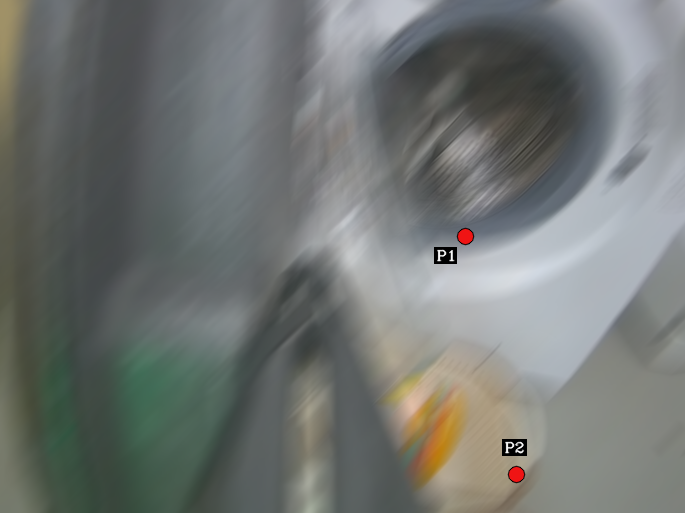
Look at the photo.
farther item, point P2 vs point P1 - Point P1
